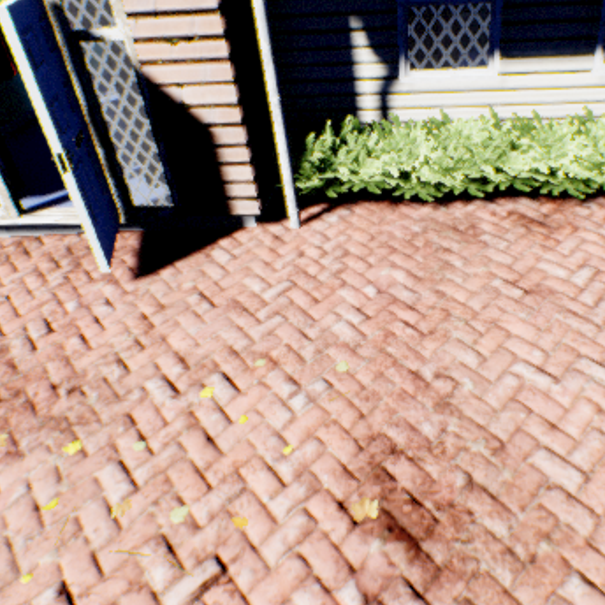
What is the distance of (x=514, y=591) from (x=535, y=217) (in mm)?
3686

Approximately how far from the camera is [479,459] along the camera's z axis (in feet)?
11.0

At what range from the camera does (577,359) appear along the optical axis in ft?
12.5

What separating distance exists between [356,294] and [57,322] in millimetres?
2571

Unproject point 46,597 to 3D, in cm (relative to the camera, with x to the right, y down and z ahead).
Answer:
(-127, 149, 326)

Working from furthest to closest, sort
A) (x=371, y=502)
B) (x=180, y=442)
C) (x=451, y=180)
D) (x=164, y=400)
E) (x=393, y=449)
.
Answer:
(x=451, y=180), (x=164, y=400), (x=180, y=442), (x=393, y=449), (x=371, y=502)

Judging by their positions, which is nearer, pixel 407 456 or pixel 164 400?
pixel 407 456

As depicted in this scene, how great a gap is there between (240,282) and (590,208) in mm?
3552

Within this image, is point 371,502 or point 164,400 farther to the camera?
point 164,400

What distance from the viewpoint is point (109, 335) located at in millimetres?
4950

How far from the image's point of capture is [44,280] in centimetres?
583

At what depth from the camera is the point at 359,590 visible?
9.61ft

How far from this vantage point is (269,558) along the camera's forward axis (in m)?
3.16

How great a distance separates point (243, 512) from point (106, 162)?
3852mm

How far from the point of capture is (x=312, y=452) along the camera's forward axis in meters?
3.63

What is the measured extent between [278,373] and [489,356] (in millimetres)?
1546

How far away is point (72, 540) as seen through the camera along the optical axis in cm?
349

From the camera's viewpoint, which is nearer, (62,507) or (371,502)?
(371,502)

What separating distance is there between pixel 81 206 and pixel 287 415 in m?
2.54

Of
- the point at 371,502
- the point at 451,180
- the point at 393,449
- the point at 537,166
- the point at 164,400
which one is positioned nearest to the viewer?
the point at 371,502

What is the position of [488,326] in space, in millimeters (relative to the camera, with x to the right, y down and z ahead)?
(1454, 177, 4238)

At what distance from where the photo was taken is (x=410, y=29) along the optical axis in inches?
226

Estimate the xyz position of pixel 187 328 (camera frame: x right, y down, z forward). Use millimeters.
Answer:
(-909, 186, 4855)
